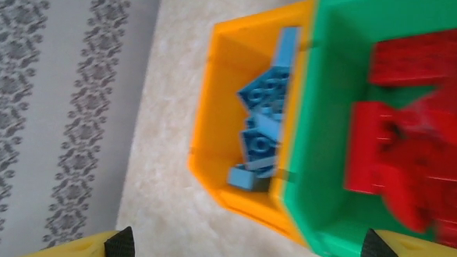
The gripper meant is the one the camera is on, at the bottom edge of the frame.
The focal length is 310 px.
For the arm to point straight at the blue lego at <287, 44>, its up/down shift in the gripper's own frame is 3 cm up.
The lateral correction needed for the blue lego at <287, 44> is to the right.
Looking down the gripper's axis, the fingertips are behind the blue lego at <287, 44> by 18 cm.
